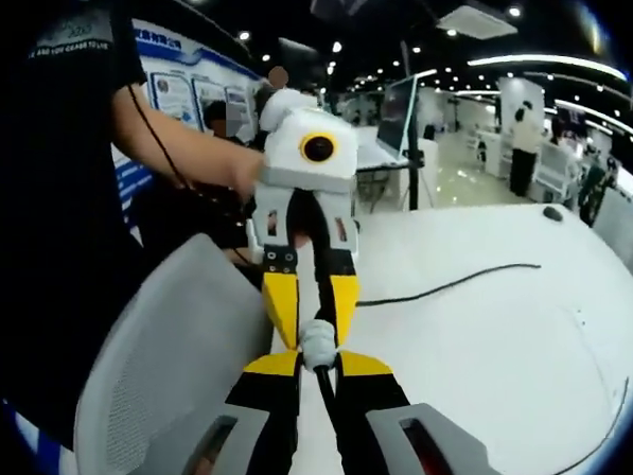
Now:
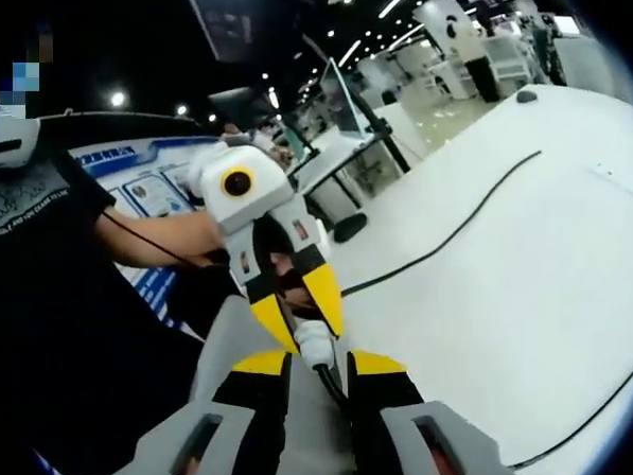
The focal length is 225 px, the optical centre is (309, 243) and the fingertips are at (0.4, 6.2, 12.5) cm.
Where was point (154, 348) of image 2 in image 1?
[107, 249]
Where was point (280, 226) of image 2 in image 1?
[321, 211]
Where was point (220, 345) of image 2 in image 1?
[169, 276]
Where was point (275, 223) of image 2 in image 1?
[316, 205]
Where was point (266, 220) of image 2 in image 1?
[308, 196]
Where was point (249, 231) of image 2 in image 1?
[287, 196]
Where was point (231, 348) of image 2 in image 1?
[179, 285]
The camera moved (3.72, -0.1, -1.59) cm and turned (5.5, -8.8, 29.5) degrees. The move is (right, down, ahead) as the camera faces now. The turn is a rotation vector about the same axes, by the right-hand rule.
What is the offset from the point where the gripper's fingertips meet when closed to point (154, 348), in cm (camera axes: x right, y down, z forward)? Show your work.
In image 1: (107, 249)
Lens distortion: too large to triangulate
Depth by eye ≈ 22.8 cm
Right of the camera ≈ -21.2 cm
Down from the camera ≈ 14.3 cm
From the fingertips = (right, down, depth) - fingertips = (-21.2, 14.3, 22.8) - (0.4, 6.2, 12.5) = (-21.6, 8.1, 10.3) cm
Between the fingers? no
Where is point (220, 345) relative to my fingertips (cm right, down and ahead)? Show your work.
In image 1: (169, 276)
Lens distortion: large, but it has little effect on this depth
With the camera's turn undone = (169, 276) rotated by (-5.5, 8.8, -29.5) degrees = (246, 349)
Parallax in x = 246 - 220 = 26 px
Pixels from centre = 246 - 309 = -63 px
Depth = (focal length * move right - pixels from centre * move ahead) / parallax = (225 * 3.72 - (-63) * (-1.59)) / 26 = (837 - 100.17) / 26 = 736.83 / 26 = 28.3 cm
Right of the camera ≈ -13.0 cm
Down from the camera ≈ 14.7 cm
From the fingertips = (right, down, depth) - fingertips = (-13.0, 14.7, 28.3) - (0.4, 6.2, 12.5) = (-13.4, 8.5, 15.8) cm
Between the fingers? no
